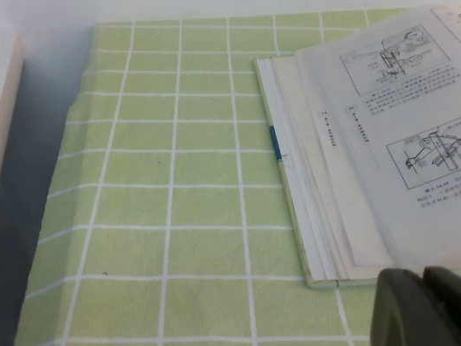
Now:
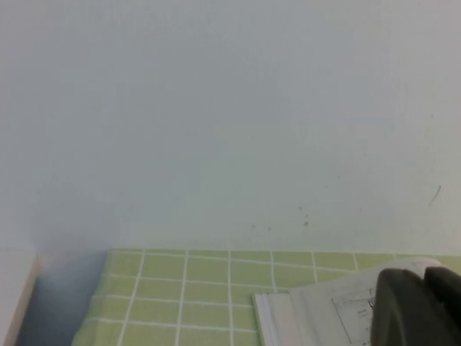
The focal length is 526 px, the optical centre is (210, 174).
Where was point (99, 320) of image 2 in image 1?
[93, 93]
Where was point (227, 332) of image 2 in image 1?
[228, 97]
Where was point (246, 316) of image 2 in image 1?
[248, 81]
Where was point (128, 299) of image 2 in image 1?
[122, 72]
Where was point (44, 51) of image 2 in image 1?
out of view
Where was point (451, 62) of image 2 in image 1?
out of view
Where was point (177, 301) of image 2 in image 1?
[174, 72]
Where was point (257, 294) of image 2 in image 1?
[259, 60]
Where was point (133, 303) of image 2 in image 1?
[127, 76]
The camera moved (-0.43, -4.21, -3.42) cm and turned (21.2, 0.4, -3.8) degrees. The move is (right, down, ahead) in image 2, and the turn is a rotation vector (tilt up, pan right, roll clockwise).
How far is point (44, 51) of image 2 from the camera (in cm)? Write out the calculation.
In image 1: out of view, so can't triangulate
Estimated depth: about 52.2 cm
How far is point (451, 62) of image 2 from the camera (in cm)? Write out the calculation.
In image 1: out of view, so can't triangulate
Estimated depth: about 55.3 cm
